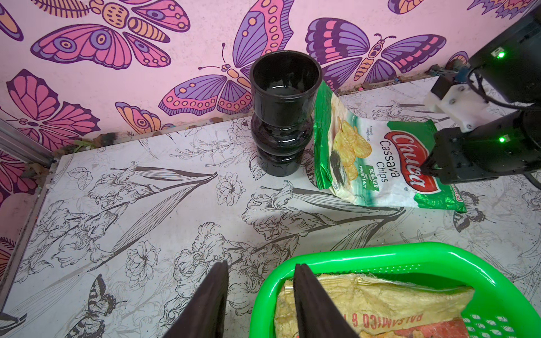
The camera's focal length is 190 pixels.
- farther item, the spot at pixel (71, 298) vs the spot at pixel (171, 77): The spot at pixel (171, 77).
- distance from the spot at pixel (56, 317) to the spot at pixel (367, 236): 47.7 cm.
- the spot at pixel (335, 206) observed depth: 33.4 cm.
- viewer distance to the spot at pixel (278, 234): 31.4 cm.
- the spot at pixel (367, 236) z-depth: 30.6 cm.
